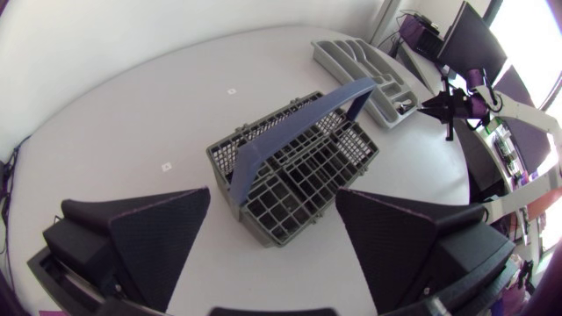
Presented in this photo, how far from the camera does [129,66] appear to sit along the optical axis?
460 mm

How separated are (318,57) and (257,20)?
0.921 feet

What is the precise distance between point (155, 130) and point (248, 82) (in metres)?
0.254

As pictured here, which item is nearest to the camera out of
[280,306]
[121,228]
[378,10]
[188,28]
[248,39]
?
[121,228]

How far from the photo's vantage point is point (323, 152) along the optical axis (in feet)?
0.899

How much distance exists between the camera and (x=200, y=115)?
0.410m

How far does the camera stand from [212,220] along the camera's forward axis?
11.86 inches

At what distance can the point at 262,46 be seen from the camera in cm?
59.5

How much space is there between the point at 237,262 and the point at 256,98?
0.351 m

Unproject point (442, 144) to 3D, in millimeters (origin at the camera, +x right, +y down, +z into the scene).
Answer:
(603, 4, 520)

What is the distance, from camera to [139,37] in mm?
417

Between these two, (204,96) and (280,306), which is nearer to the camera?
(280,306)

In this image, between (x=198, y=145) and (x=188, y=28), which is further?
(x=188, y=28)

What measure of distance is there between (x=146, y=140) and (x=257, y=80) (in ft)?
1.012

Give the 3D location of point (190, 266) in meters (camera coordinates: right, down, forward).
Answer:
(-0.129, 0.195, 0.253)

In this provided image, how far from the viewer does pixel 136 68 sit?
464 millimetres

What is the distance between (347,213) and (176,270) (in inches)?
3.43

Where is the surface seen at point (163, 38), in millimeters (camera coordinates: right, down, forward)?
(-330, -318, 477)

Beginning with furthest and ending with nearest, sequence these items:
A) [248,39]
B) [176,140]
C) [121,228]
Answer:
[248,39] > [176,140] > [121,228]

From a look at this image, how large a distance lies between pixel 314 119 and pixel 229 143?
0.128 m

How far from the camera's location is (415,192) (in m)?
0.395

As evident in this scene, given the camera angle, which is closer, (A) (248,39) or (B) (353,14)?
(A) (248,39)

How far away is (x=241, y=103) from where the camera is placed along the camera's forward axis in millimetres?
447
